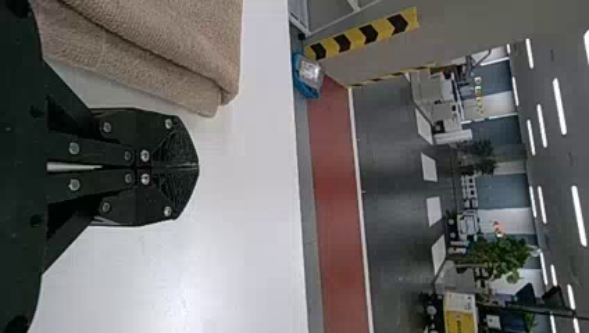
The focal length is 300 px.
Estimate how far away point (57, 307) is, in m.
0.178
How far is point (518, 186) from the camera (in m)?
11.169
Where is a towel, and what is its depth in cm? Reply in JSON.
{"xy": [160, 45], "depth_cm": 20.9}
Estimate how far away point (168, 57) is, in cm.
22.1
